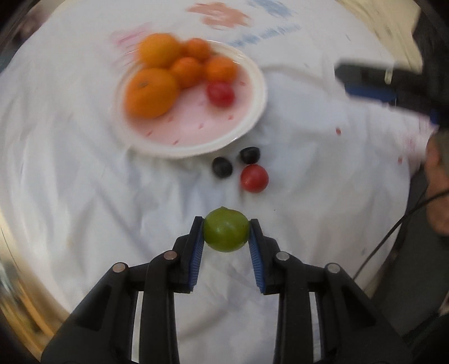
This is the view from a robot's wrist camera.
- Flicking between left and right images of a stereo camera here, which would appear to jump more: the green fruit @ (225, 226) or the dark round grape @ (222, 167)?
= the green fruit
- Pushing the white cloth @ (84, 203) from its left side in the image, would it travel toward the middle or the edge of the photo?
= the middle
